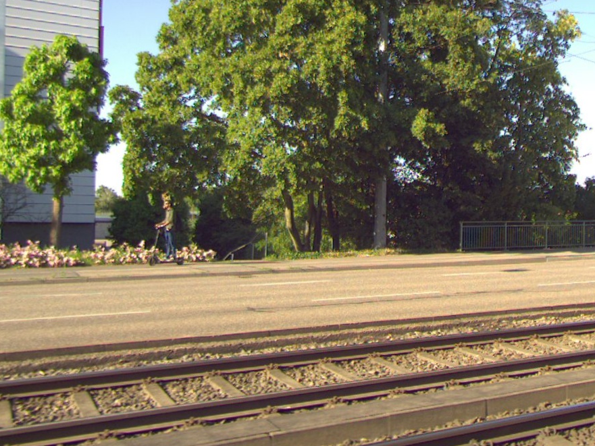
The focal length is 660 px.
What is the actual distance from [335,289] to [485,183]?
1620 cm

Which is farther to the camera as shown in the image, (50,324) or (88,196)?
(88,196)

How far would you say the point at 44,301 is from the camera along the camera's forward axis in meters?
11.9

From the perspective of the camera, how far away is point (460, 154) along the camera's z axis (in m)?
27.5

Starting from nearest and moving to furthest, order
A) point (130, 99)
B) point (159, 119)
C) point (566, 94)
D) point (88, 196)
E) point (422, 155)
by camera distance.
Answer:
point (159, 119), point (130, 99), point (422, 155), point (566, 94), point (88, 196)

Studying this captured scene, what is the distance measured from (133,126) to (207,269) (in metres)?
9.17

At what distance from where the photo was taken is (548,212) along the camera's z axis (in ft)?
107

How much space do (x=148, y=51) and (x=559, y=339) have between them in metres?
20.8

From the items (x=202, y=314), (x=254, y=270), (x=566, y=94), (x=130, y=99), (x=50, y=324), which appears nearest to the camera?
(x=50, y=324)

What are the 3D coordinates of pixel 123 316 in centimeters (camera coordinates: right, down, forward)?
(-257, 135, 1026)

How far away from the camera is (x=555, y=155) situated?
3741 centimetres

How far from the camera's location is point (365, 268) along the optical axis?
18141 millimetres

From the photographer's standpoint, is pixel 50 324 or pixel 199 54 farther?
pixel 199 54

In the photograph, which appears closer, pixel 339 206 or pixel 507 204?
pixel 339 206

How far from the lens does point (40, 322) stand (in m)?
9.70

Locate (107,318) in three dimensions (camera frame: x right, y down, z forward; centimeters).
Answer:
(-275, 134, 1002)

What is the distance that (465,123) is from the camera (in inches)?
1025

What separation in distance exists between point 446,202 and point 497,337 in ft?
66.5

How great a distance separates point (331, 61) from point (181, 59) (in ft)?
26.6

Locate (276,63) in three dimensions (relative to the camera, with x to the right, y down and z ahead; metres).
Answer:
(-0.62, -4.75, 20.56)

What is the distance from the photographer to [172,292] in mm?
13074

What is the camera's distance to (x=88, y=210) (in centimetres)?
6521

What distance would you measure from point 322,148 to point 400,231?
1099cm
